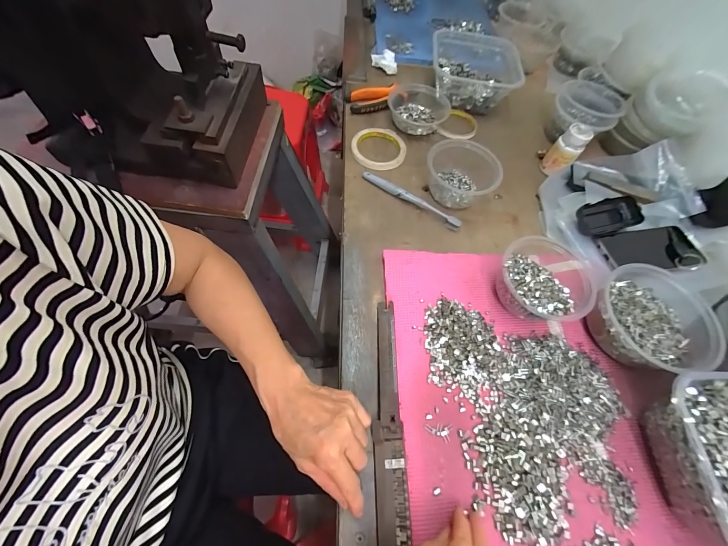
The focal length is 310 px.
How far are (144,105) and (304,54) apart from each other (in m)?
0.735

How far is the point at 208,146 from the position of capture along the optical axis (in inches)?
18.23

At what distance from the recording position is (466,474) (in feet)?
1.064

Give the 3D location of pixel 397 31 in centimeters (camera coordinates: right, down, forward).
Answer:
(8.6, -61.4, 77.9)

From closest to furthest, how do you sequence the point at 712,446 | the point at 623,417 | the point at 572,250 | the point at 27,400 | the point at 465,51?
the point at 27,400, the point at 712,446, the point at 623,417, the point at 572,250, the point at 465,51

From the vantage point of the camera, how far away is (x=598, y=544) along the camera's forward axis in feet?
0.998

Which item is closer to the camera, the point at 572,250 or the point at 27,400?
the point at 27,400

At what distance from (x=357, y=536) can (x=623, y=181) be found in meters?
0.680

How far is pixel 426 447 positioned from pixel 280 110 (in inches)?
25.17

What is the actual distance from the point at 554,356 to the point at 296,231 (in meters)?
0.884

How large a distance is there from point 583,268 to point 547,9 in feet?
2.488

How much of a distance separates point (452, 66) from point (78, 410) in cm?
77.3

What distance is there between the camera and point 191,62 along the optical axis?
446mm

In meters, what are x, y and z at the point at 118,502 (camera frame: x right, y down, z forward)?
(-0.199, 0.186, 0.249)

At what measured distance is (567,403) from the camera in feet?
1.169

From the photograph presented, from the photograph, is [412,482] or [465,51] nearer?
[412,482]

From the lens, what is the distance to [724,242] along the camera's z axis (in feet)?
1.630

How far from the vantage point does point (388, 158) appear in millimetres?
537

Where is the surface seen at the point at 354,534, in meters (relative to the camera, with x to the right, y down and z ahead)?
(-0.010, 0.259, 0.304)

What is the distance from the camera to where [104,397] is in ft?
0.727

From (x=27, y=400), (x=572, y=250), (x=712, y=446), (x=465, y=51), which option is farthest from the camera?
(x=465, y=51)

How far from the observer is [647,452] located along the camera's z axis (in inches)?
13.82

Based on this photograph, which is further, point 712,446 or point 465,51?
point 465,51
